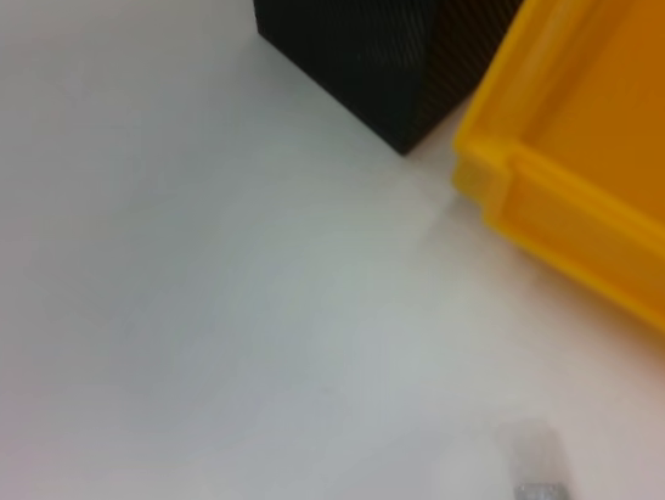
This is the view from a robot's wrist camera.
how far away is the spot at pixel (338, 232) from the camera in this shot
About 24 centimetres.

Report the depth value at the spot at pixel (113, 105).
About 25 centimetres.

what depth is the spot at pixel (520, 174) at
About 19 centimetres.

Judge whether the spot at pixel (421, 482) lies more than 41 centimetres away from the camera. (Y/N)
N.

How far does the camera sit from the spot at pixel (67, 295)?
About 23 centimetres.

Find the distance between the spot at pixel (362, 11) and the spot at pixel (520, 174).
About 6 centimetres.

